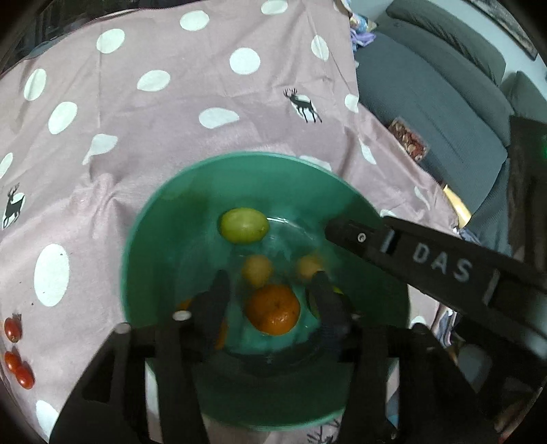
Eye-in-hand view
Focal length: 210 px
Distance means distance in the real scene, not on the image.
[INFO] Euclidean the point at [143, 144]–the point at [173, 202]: 16 centimeters
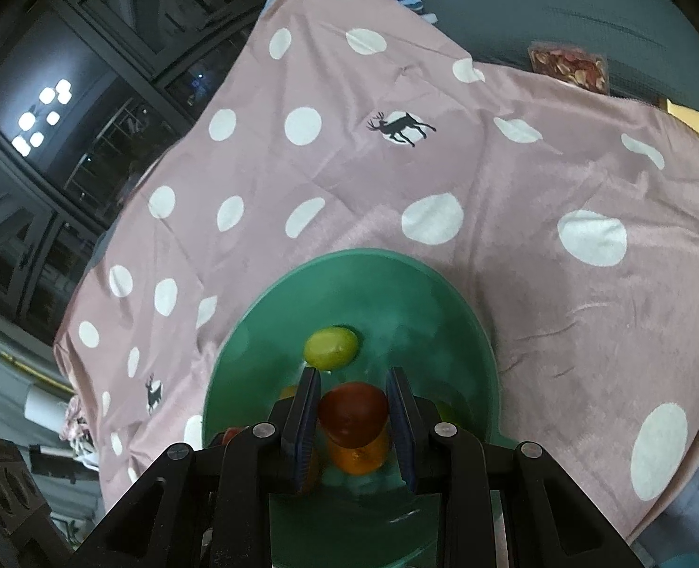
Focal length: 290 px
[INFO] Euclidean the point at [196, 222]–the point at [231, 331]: 37 centimeters
